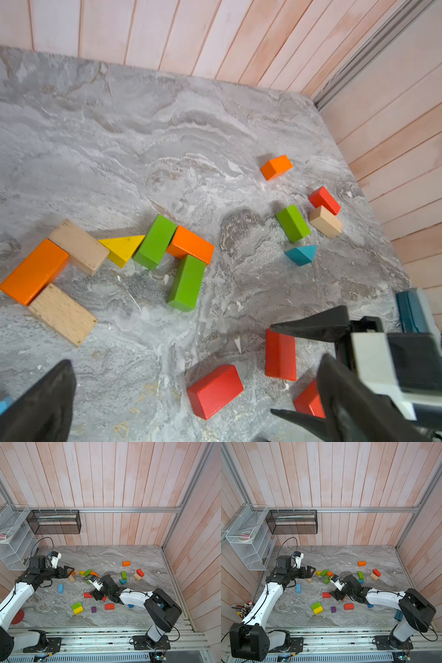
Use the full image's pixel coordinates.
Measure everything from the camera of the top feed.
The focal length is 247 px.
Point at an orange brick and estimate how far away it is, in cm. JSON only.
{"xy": [191, 245], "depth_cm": 32.6}
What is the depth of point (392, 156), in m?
0.65
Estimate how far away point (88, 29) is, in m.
0.38
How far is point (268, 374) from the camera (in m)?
0.33
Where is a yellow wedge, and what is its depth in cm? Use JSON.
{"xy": [122, 248], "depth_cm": 28.7}
